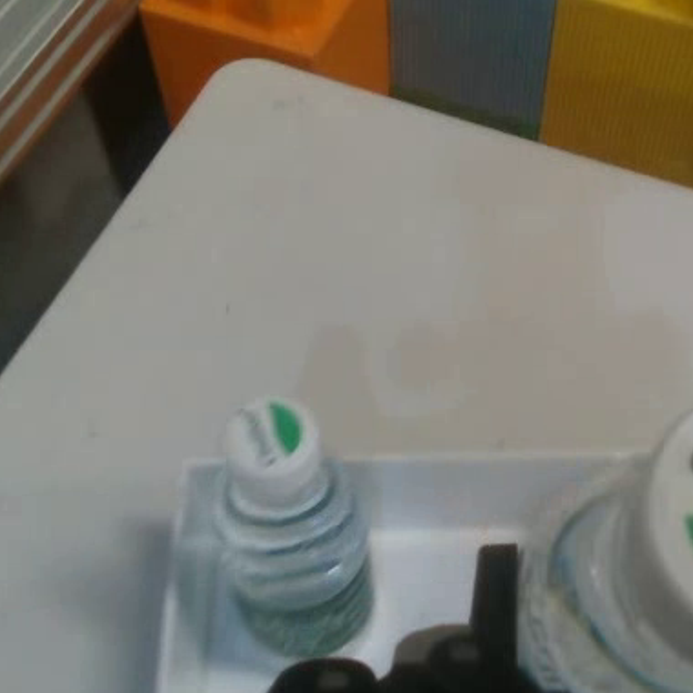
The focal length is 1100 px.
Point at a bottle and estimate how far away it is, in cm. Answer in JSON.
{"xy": [290, 527], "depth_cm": 39.2}
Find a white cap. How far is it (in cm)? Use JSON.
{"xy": [270, 436], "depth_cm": 36.7}
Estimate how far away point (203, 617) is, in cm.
52.0
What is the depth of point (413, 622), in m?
0.533
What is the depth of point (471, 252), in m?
0.655
